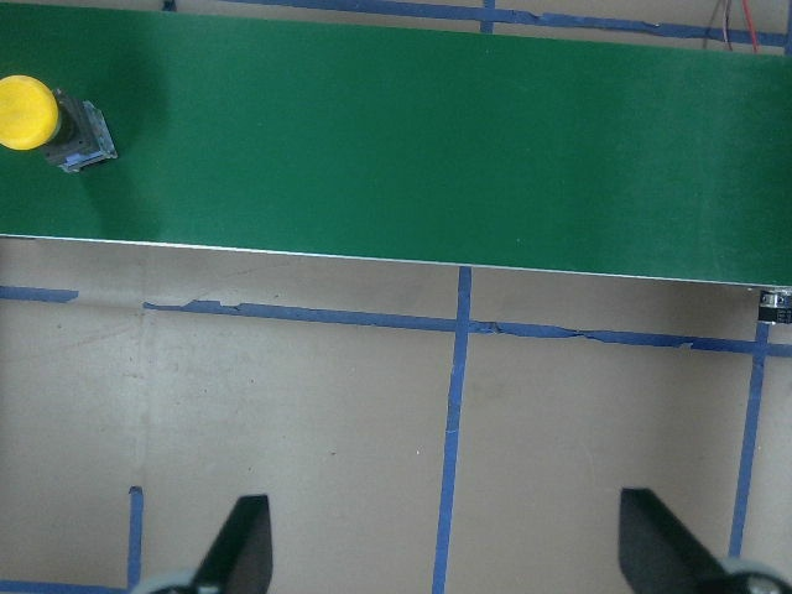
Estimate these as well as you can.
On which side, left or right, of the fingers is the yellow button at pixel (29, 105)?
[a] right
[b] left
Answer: [b]
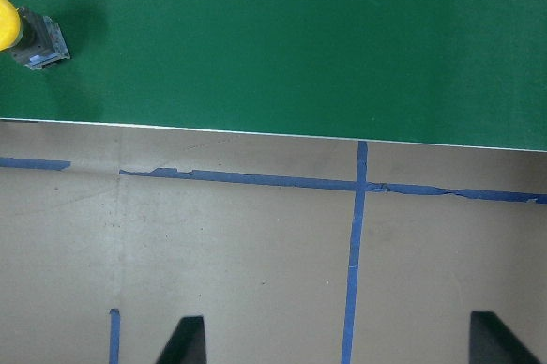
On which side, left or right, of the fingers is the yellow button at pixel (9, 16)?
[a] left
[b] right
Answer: [a]
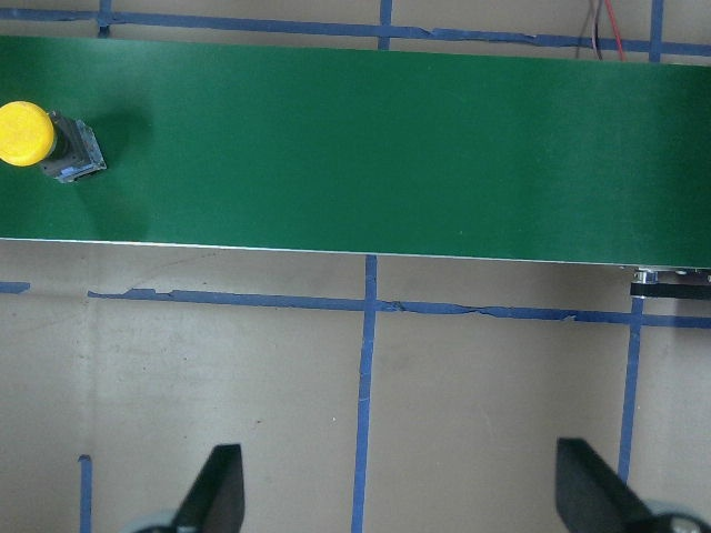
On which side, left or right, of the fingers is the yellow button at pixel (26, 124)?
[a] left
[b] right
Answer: [a]
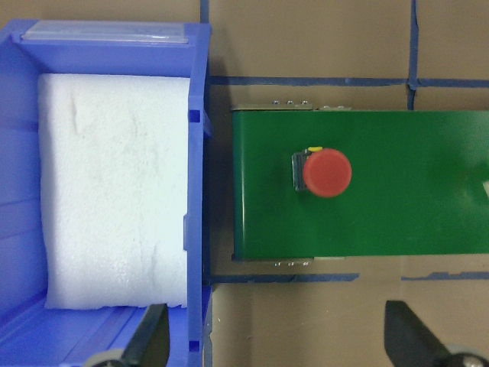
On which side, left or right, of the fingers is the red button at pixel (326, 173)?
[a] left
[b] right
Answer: [b]
